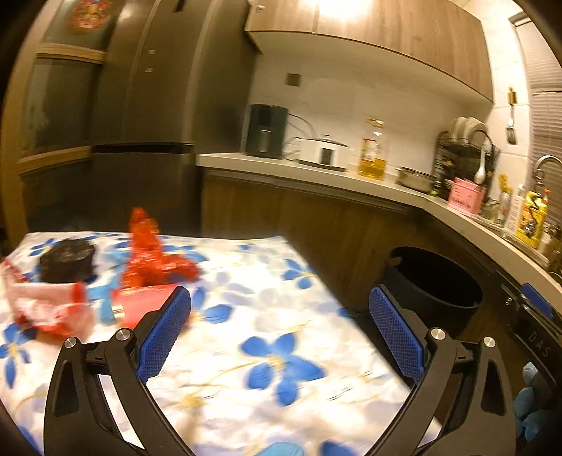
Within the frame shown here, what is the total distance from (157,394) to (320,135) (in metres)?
1.383

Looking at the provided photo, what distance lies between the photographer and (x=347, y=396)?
17.5 centimetres

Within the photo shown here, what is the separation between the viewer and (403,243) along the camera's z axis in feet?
2.777

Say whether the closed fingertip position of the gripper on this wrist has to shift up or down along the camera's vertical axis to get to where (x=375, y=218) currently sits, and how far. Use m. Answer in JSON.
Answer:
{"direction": "up", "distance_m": 0.083}

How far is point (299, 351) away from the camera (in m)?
0.234

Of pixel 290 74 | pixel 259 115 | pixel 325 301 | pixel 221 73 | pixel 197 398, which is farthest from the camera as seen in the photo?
pixel 290 74

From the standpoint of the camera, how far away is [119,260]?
10.58 inches

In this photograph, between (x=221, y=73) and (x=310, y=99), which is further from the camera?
(x=310, y=99)

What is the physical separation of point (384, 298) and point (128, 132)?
1.068 m

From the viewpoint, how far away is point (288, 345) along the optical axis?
241 millimetres

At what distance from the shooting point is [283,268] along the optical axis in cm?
42.7

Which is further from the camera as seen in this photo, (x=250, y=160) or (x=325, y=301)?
(x=250, y=160)

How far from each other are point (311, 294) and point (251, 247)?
19.3cm

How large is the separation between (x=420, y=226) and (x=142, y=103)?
130.0 cm

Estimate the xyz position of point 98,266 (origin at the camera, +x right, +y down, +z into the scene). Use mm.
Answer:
(-319, 64, 279)

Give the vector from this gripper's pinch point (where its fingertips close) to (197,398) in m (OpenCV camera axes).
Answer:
(-0.078, 0.126, 0.019)

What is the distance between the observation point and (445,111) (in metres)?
1.006

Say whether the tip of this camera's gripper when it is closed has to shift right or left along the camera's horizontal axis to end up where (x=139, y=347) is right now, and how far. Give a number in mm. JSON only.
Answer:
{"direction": "left", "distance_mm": 51}

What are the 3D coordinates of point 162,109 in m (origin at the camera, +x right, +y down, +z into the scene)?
(-0.466, -0.478, 0.673)

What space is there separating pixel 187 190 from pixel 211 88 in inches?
18.60

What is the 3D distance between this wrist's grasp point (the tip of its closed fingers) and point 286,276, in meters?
0.276

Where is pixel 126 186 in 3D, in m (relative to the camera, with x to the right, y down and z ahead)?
(-0.712, -0.205, 0.814)

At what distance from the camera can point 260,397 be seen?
165 mm

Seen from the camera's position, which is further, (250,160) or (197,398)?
(250,160)

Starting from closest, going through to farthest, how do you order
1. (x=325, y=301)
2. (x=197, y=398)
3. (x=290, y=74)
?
(x=197, y=398) < (x=325, y=301) < (x=290, y=74)

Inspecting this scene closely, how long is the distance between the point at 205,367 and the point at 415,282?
473 millimetres

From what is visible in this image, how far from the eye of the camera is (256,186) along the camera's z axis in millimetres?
869
